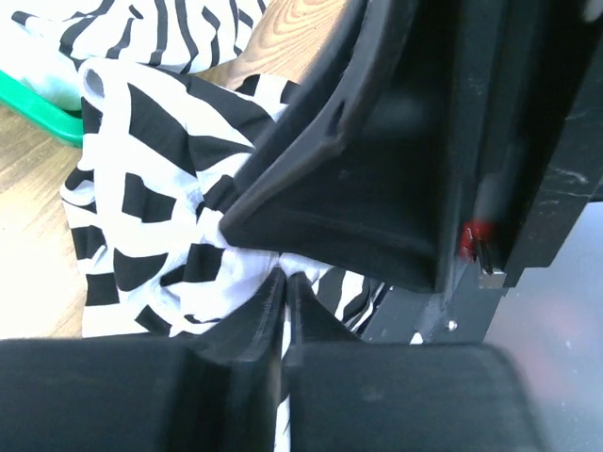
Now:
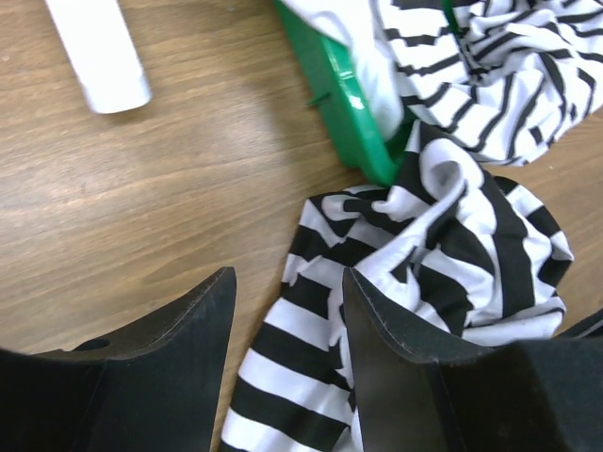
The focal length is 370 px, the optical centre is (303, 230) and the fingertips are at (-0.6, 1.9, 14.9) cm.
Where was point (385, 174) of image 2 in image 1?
[74, 131]
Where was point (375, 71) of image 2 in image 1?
out of view
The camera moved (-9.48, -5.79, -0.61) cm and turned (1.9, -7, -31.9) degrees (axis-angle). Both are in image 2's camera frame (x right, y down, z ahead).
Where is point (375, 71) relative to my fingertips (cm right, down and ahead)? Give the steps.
In image 1: out of view, so can't triangulate
Estimated depth ≈ 18.5 cm
Right of the camera = (x - centre x) * depth / focal length = (375 - 303) * 18.5 / 370 = 3.6 cm
Down from the camera = (y - centre y) * depth / focal length = (71 - 230) * 18.5 / 370 = -8.0 cm
Offset = (right, down, depth) - fingertips = (3.6, -8.0, 18.5) - (-0.6, 1.9, 14.9) = (4.2, -9.9, 3.6) cm
Is that point where the fingertips would close? no
